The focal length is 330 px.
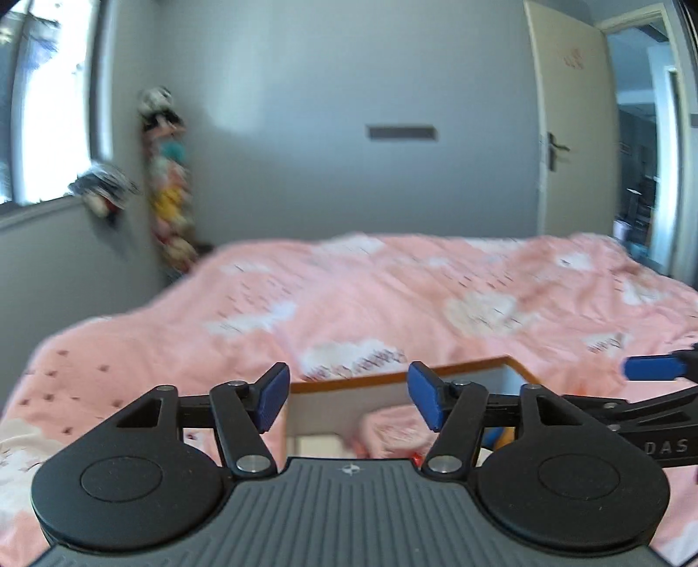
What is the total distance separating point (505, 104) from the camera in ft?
5.515

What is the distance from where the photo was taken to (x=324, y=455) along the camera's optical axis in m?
0.353

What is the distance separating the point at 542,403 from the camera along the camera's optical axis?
0.265 feet

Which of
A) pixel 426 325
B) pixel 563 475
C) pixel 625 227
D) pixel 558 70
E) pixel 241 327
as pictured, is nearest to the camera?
pixel 563 475

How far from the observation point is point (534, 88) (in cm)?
160.0

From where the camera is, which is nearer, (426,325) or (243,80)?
(426,325)

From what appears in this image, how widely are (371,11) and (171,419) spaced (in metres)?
2.324

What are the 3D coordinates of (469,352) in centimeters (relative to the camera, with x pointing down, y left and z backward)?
(10.2, -19.8, -50.7)

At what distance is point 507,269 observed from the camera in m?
0.844

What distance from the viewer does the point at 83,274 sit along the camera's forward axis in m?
1.188

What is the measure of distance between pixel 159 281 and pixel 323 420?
1.954 meters

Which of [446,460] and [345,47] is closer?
[446,460]

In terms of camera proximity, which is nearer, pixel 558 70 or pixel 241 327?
pixel 241 327

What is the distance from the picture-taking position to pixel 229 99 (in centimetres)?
170.9

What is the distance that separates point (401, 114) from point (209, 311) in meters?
1.671

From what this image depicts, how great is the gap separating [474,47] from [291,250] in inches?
70.97

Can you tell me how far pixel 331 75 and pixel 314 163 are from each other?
0.588 m

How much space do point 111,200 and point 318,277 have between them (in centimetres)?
122.3

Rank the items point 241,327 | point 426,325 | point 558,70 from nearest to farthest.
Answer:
point 426,325 → point 241,327 → point 558,70

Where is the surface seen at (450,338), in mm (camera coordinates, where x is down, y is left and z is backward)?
(80, -169, -525)

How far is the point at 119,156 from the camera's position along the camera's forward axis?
141.5cm

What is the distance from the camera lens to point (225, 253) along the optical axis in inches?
44.39

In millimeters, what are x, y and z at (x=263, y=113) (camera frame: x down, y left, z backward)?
(-1100, 538, -1759)
